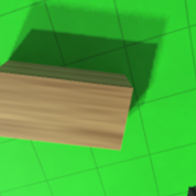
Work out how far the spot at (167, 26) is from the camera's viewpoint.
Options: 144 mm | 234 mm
234 mm
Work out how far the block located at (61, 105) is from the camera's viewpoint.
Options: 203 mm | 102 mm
203 mm
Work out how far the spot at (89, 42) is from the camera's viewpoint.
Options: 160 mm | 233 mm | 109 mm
233 mm
